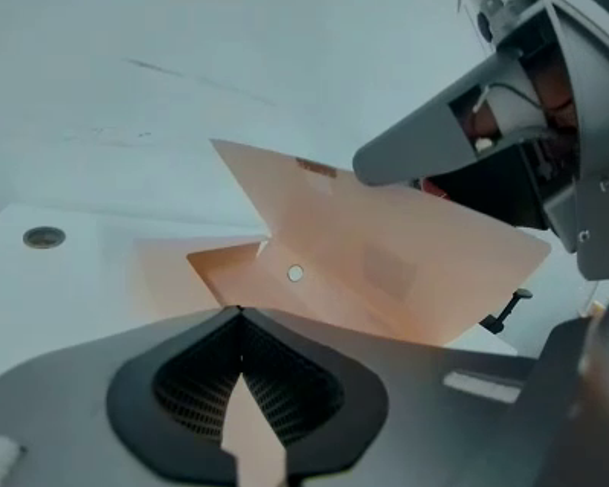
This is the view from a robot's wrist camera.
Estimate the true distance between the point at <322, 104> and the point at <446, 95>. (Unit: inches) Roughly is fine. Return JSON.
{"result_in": 22}
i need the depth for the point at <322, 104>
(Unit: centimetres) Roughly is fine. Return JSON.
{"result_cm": 55}
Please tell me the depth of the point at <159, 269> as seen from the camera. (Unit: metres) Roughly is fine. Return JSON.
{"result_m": 0.23}
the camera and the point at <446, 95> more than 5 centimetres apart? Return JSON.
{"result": true}
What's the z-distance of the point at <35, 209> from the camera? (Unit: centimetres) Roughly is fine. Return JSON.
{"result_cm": 23}
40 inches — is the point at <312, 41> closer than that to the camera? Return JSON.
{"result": true}
